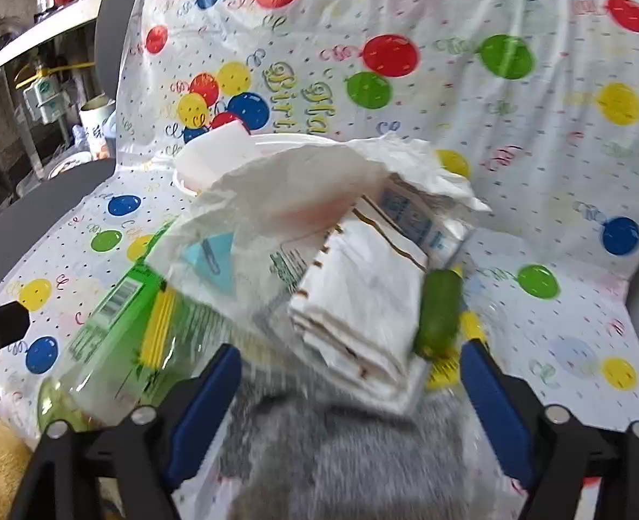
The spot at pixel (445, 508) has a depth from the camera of 12.0 cm.
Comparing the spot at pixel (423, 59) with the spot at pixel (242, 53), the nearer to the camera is the spot at pixel (423, 59).
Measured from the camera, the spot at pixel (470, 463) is 16.6 cm away.
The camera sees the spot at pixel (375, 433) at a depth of 15.4 cm.
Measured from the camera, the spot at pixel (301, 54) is 27.2 cm away.
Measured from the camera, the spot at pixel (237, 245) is 17.4 cm away.
